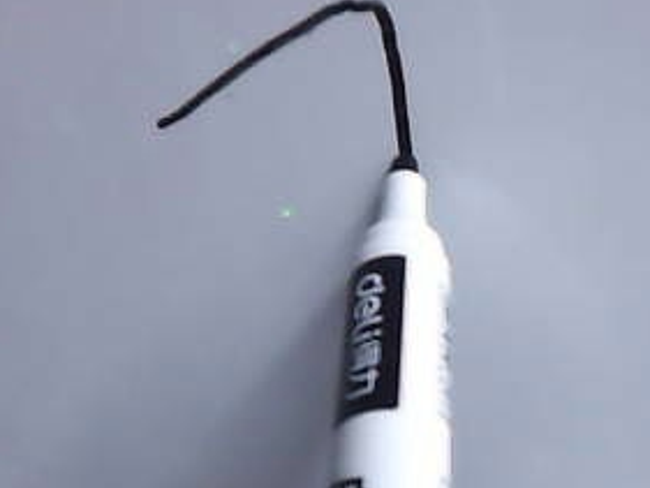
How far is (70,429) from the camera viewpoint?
0.206 metres

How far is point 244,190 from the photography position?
187mm

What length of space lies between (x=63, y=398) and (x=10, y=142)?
4.8 centimetres

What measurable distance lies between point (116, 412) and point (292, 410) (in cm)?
3.5

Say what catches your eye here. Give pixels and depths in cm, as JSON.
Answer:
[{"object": "thin black stroke", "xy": [278, 42], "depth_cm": 18.1}]

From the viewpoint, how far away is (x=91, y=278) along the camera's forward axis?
0.199 metres

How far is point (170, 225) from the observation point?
0.192 meters

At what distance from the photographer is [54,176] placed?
197mm

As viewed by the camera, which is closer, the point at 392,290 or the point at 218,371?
the point at 392,290

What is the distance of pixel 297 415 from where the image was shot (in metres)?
0.191

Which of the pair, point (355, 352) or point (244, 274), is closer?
point (355, 352)

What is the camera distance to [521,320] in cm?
17.5

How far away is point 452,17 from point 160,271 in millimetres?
68

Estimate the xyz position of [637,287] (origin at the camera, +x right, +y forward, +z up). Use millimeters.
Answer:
(51, 168, -7)

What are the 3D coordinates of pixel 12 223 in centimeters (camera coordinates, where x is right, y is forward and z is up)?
(-5.6, 20.1, 0.3)

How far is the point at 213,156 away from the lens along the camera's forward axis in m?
0.188
